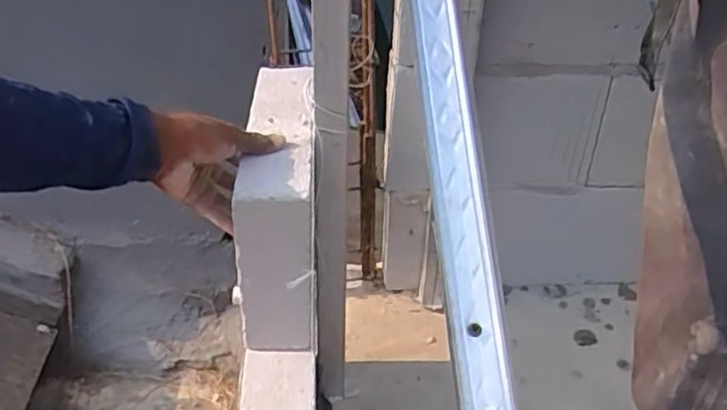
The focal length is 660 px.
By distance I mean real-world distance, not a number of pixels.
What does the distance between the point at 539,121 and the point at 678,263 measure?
1.368ft

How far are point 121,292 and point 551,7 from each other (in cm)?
123.3

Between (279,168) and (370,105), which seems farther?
(370,105)

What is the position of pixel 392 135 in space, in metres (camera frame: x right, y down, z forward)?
(0.043, -0.102, 0.967)

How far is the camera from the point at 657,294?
572mm

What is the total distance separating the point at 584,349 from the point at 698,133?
57.0 centimetres

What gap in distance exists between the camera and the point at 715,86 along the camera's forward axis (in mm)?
473

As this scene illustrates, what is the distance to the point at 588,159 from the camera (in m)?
0.963

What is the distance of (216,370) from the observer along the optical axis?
1.567 meters

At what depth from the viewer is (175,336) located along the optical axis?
165.2 centimetres

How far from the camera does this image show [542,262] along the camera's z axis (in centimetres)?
107.3

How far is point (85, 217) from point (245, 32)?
1.958 feet

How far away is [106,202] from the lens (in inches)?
59.55

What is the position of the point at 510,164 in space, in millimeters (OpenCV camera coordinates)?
(217, -60, 969)

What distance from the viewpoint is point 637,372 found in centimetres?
61.4

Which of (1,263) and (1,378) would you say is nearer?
(1,378)

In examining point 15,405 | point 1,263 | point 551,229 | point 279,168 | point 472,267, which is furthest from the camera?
point 1,263

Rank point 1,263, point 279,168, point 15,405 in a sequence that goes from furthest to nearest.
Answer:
point 1,263 > point 15,405 > point 279,168

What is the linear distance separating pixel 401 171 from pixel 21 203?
987mm

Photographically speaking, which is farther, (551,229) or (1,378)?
(1,378)

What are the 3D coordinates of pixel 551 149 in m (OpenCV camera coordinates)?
(0.273, -0.081, 0.952)

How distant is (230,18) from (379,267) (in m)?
0.591

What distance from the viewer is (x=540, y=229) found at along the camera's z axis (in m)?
1.042
